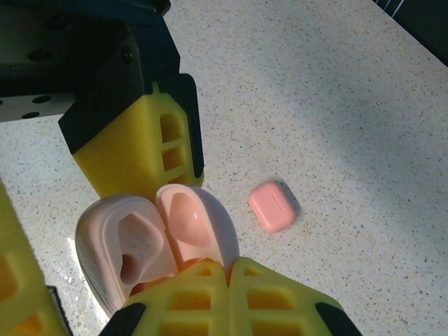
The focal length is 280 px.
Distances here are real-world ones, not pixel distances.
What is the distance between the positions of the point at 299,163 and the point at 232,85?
152 mm

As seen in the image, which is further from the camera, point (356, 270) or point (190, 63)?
point (190, 63)

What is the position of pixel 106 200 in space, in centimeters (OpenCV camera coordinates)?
(-3.5, 0.9, 8.1)

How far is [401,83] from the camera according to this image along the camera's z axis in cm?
39.2

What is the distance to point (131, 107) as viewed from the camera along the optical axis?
0.285ft

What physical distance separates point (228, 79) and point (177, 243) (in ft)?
1.185

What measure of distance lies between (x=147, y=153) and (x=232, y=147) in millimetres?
291

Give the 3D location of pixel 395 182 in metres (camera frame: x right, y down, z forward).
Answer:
(0.219, 0.016, 0.349)

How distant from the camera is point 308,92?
0.397 m

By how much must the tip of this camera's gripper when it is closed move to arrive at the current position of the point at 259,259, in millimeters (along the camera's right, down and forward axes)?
(41, 72, 238)

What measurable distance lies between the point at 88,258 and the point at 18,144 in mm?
424

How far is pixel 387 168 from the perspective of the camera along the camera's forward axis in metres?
0.355

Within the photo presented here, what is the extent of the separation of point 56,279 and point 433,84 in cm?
57.1

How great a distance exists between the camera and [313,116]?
1.263ft

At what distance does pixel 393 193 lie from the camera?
0.345m

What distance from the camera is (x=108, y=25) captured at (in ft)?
0.253

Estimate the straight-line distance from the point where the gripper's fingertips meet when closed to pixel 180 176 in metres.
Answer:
0.038

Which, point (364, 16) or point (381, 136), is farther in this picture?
point (364, 16)

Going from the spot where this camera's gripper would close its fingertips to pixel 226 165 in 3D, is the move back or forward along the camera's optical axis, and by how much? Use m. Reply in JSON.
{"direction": "forward", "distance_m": 0.278}

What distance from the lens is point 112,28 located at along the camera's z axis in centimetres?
7.9

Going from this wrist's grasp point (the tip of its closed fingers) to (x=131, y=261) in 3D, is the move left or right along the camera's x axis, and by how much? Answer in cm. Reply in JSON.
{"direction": "left", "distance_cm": 2.9}

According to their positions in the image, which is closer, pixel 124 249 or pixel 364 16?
pixel 124 249

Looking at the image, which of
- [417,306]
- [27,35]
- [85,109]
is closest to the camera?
[27,35]

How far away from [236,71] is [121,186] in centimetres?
35.4

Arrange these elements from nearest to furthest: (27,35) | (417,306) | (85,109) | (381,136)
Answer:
(27,35) < (85,109) < (417,306) < (381,136)

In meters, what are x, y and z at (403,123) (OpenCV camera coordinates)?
(0.245, -0.065, 0.373)

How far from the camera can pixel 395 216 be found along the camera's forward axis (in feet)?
1.103
